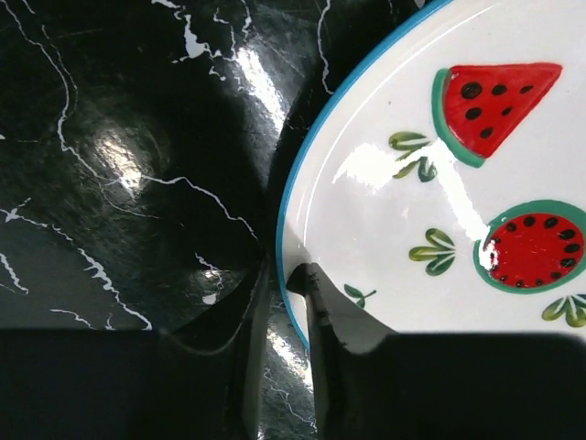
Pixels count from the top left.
From the camera's viewpoint, the closer of the spot at pixel (419, 276) and the spot at pixel (156, 224) is the spot at pixel (156, 224).
Depth-wise, of the spot at pixel (246, 233) and the spot at pixel (115, 124), the nearer is the spot at pixel (115, 124).
The spot at pixel (497, 42) lies at a distance from the spot at pixel (115, 124) of about 127 mm.
The camera's distance to the spot at pixel (497, 42) comes out to 115 mm.
The distance between the lens and the spot at pixel (338, 249) is 146 mm.
Measured in 3D, the distance from the spot at pixel (343, 25) to the spot at pixel (246, 233) is 82 mm.
